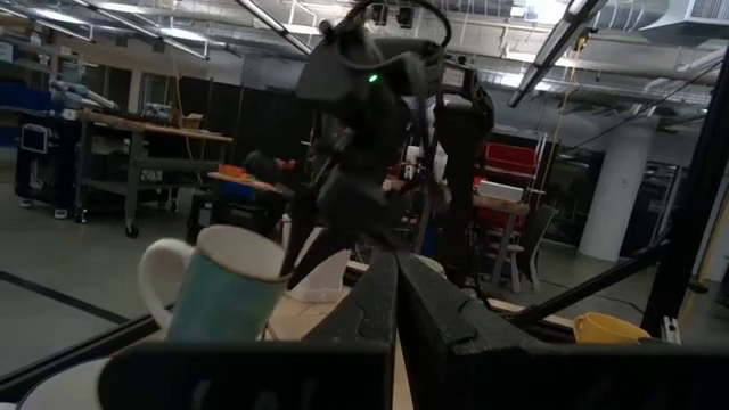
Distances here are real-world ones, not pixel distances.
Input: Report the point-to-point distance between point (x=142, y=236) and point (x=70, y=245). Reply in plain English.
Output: My estimate is 0.58 metres.
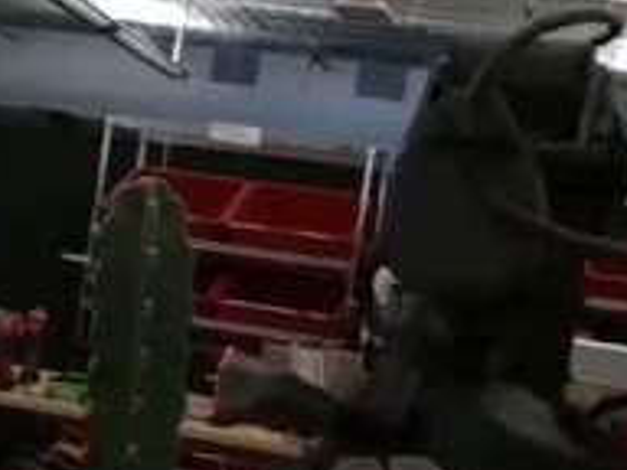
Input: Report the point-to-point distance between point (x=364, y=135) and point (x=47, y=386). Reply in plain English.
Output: My estimate is 2.38 metres.
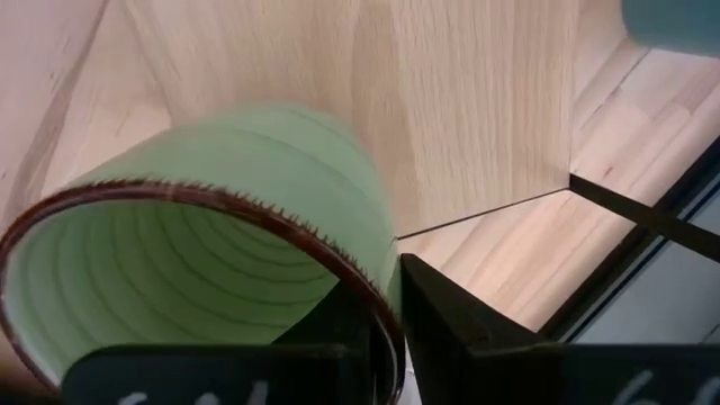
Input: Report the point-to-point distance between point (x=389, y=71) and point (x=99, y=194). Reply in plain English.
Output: My estimate is 0.14 metres.
